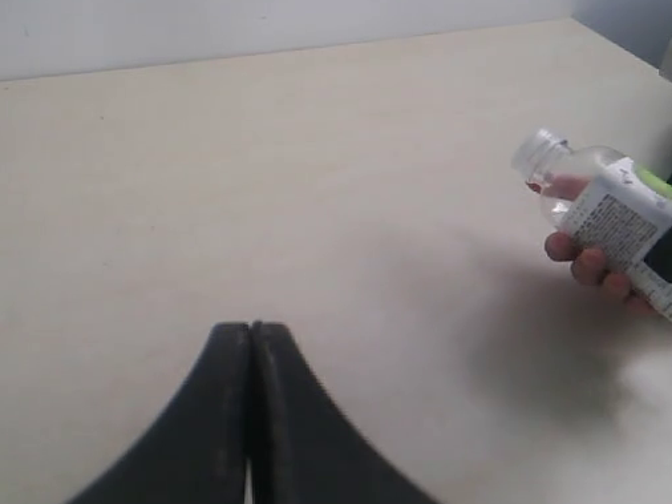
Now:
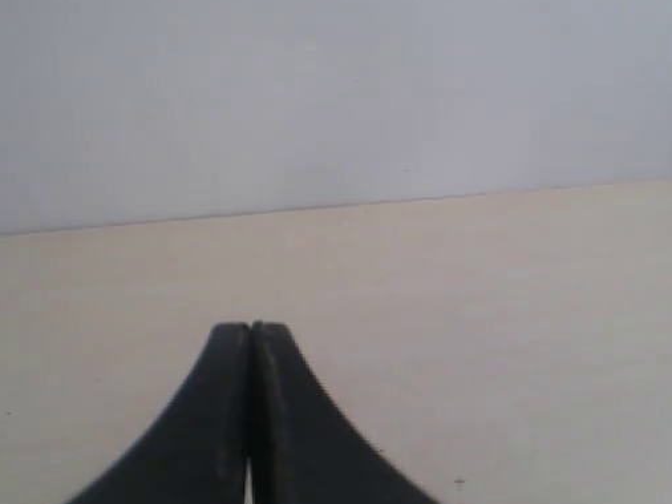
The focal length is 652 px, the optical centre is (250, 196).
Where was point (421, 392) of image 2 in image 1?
[263, 285]
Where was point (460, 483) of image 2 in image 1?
hidden
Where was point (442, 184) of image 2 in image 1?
[293, 40]
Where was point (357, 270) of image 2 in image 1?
[196, 145]
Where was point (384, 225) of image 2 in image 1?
[228, 90]
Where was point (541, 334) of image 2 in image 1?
[390, 207]
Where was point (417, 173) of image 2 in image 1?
[265, 28]
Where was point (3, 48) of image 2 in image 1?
out of view
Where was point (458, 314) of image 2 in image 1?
[306, 191]
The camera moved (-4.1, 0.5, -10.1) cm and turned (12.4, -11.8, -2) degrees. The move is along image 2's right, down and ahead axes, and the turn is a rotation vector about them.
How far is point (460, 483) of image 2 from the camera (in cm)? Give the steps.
In image 1: hidden, so can't triangulate
Depth by eye: about 45.8 cm
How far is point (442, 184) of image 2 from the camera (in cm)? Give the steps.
In image 1: (293, 40)
Lens distortion: small
Without the rotation = (293, 40) rotated by (-12.4, 11.8, 2) degrees = (432, 185)
Parallax in x = 432 - 442 = -10 px
Pixels from centre = 432 - 250 = 182 px
Depth = (focal length * move right - pixels from centre * move ahead) / parallax = (652 * (-4.1) - 182 * (-10.1)) / (-10) = (-2673.2 - (-1838.2)) / (-10) = -835 / (-10) = 83.5 cm
